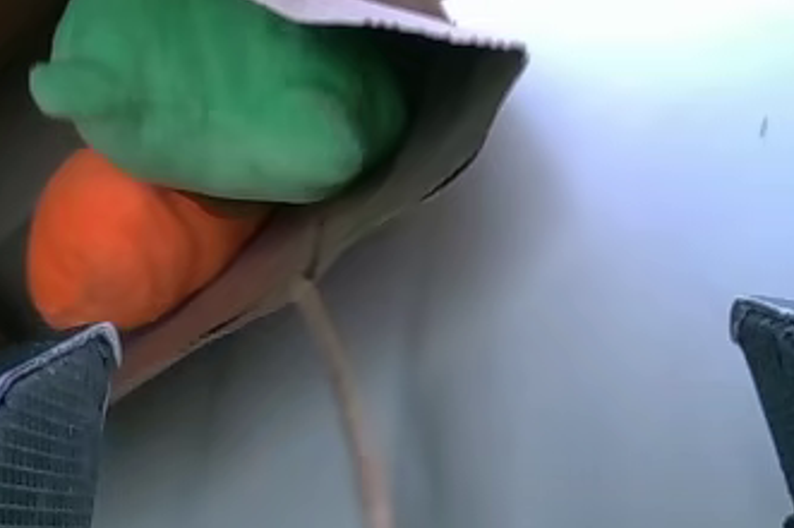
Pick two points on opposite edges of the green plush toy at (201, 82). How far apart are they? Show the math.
Physical size ≈ 8.5 cm
Edge pixels: (66, 12), (366, 169)
Apparent size = √((366 - 66)² + (169 - 12)²) = 339 px
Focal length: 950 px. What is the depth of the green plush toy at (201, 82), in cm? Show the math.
Distance = focal length × physical size / apparent size = 950 × 8.5 / 339 = 23.8 cm
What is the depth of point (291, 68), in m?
0.230
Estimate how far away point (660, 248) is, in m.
0.198
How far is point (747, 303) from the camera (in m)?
0.105
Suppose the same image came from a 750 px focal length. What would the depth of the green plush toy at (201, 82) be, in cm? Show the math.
Distance = focal length × physical size / apparent size = 750 × 8.5 / 339 = 18.8 cm
